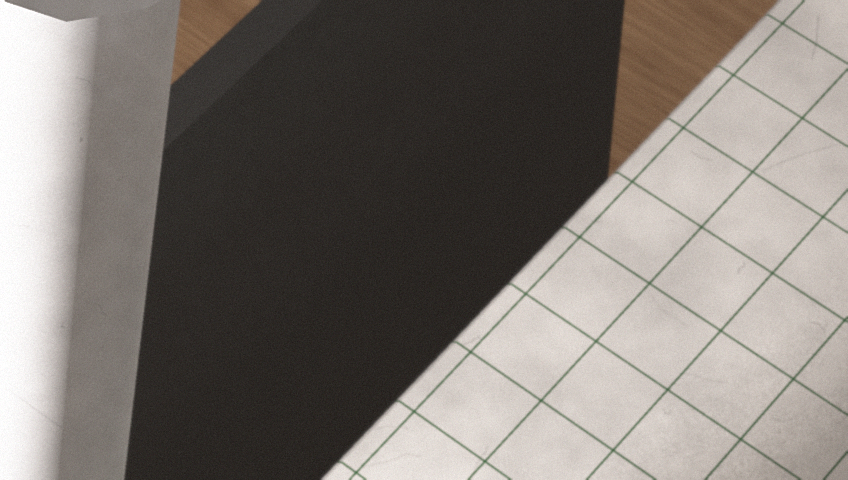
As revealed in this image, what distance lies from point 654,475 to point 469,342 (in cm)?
10.2

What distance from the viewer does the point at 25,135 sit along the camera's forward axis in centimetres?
66.9

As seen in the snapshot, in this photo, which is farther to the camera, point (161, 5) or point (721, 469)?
point (721, 469)

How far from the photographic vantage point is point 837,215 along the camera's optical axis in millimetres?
1383

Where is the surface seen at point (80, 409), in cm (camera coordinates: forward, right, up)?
(75.8, -8.4, -4.1)

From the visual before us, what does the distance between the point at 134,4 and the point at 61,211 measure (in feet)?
0.269

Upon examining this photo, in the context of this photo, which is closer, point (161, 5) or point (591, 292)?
point (161, 5)

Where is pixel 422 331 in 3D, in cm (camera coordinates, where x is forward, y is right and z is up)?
(164.2, -0.1, -4.8)

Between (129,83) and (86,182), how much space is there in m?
0.029

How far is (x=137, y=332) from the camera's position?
76.3 cm

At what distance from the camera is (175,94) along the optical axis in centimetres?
129.2

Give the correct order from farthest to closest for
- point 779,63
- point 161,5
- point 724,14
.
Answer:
point 724,14, point 779,63, point 161,5

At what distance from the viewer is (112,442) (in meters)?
0.786

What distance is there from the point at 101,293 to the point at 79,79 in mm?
82

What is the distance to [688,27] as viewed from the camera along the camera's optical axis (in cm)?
262.4

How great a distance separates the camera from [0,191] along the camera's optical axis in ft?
2.244

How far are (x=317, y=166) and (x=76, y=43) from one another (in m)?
0.762

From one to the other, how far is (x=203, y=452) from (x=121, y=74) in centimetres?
83.5

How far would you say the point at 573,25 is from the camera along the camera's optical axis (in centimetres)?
157.5

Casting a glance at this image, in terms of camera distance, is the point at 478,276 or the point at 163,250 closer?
the point at 163,250

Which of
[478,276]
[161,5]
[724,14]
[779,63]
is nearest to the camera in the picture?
[161,5]

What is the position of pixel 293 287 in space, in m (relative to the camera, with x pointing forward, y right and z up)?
(1.467, -0.062, -0.022)

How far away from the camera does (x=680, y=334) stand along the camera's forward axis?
4.422 ft
